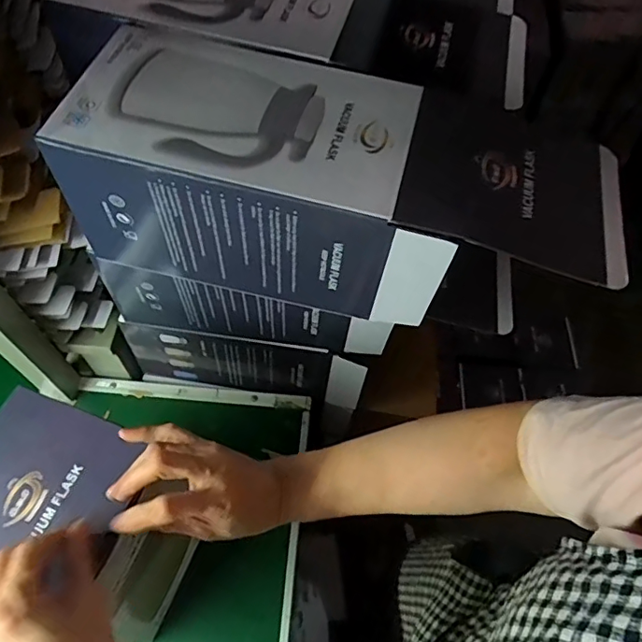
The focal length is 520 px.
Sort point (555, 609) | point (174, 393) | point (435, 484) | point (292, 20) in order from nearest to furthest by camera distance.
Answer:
point (555, 609)
point (435, 484)
point (292, 20)
point (174, 393)

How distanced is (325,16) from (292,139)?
0.534 ft

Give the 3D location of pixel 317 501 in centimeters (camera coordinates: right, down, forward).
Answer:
(-0.3, 14.2, 41.3)

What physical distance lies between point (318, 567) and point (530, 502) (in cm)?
74.1

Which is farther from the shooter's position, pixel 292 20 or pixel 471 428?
pixel 292 20

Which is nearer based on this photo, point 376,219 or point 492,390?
point 376,219

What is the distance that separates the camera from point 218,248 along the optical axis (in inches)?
16.85

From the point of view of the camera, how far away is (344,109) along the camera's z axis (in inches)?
15.87

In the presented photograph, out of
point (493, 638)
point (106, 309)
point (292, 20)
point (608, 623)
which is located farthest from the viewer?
point (106, 309)

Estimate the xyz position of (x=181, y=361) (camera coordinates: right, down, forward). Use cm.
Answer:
(-18.8, 5.4, 70.2)

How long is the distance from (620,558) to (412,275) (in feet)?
0.71

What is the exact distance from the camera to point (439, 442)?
1.339 feet

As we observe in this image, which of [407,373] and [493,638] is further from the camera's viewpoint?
[407,373]

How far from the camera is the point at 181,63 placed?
1.361ft

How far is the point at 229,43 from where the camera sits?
1.417 ft

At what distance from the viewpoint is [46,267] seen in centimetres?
53.1

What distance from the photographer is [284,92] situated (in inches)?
16.12

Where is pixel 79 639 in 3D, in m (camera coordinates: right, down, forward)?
(-0.141, 0.187, 0.305)

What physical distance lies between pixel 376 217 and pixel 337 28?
0.765 ft

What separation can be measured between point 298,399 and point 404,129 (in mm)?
423

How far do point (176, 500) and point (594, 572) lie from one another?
251 mm

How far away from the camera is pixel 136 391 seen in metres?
0.72

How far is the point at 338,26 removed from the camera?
475 mm
